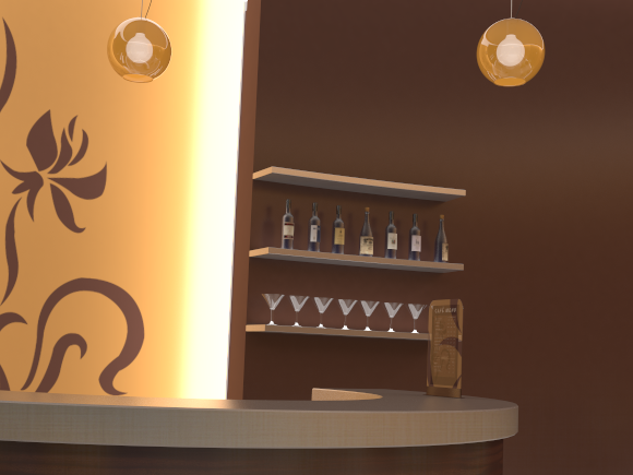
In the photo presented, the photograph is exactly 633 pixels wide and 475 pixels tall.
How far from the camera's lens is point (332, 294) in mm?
5696

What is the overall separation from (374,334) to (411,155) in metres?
1.19

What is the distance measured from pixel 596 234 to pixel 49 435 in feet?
15.2

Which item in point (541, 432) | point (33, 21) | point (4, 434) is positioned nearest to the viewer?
point (4, 434)

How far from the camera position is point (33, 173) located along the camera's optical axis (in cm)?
555

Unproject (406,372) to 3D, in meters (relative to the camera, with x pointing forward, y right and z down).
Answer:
(5.83, 0.54, 0.82)

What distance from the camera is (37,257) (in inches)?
217

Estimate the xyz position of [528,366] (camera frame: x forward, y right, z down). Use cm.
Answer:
(608, 133, 81)

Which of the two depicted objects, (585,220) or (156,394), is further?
(585,220)

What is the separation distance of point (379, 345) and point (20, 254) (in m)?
2.16

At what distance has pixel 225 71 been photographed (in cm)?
638

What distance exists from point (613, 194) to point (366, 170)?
1.69 m

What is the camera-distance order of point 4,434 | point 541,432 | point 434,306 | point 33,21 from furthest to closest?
1. point 541,432
2. point 33,21
3. point 434,306
4. point 4,434

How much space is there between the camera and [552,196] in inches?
246

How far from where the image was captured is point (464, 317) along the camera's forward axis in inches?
236

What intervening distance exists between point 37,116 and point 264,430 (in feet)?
11.9

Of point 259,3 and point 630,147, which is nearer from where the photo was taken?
point 259,3

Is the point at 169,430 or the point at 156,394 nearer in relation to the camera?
the point at 169,430

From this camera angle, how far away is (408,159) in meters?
5.99

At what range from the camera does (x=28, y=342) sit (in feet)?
17.9

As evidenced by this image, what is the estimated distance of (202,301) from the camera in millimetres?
6138

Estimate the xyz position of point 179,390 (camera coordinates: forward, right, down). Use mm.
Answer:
(5994, -855, 954)

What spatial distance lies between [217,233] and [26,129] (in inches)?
54.2
